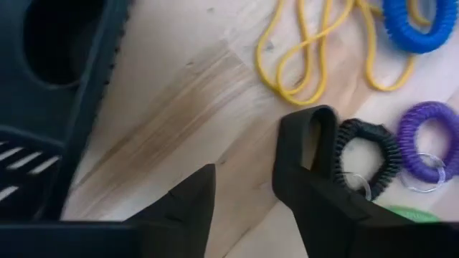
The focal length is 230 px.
1. What lateral and vertical jog brings the TCP onto the line toward the blue coil? [centimeters]
8.9 centimetres to the right / 5.8 centimetres up
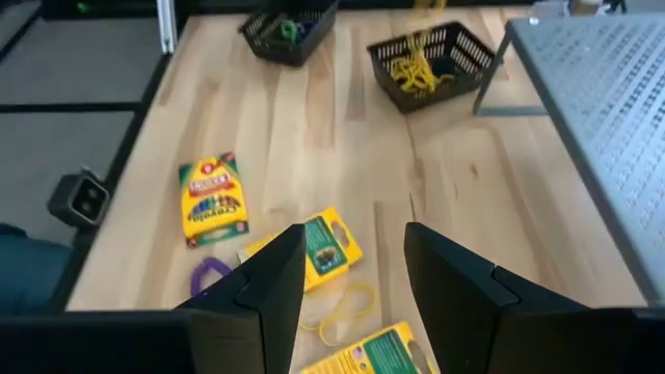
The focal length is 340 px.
2. What lateral and vertical jog brings the TCP onto the line toward the yellow-and-green crayon box near (x=334, y=249)? [centimeters]
0.8 centimetres to the left / 13.2 centimetres down
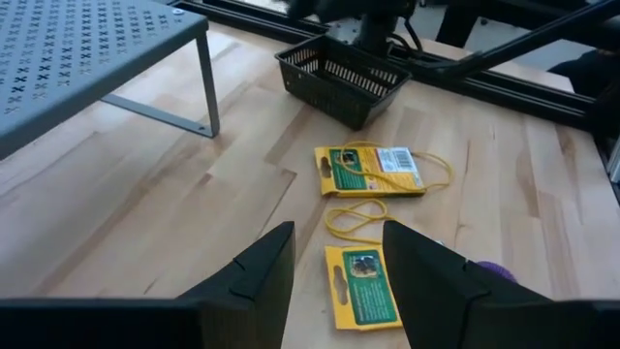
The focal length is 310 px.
3. What lateral and vertical jog brings the TCP onto the line toward the perforated stand near (x=80, y=44)? [centimeters]
17.8 centimetres to the left / 6.9 centimetres up
